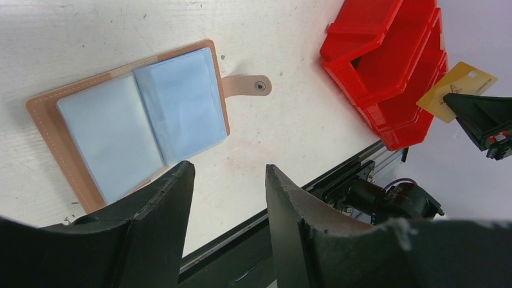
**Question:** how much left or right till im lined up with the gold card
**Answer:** right: 327 millimetres

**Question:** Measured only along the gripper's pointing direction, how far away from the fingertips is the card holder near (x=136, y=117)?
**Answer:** 78 millimetres

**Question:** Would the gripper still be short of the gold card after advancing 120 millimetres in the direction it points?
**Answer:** yes

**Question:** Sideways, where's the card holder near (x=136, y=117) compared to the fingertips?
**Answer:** left: 81 millimetres

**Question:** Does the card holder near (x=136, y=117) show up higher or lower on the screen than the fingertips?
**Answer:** higher

